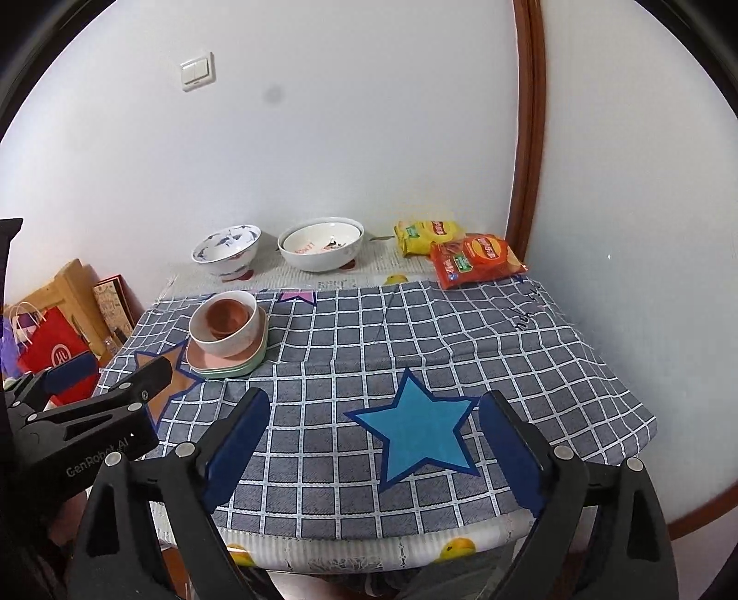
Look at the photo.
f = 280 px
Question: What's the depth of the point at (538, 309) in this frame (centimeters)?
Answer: Estimated at 46.8 centimeters.

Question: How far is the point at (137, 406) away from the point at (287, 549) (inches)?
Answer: My estimate is 9.9 inches.

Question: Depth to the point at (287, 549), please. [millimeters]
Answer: Roughly 217 millimeters from the viewpoint.

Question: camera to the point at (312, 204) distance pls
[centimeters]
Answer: The camera is 66.7 centimeters from the point at (312, 204).

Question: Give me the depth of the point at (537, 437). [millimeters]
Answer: The point at (537, 437) sits about 78 millimeters away.

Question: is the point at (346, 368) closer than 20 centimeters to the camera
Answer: no

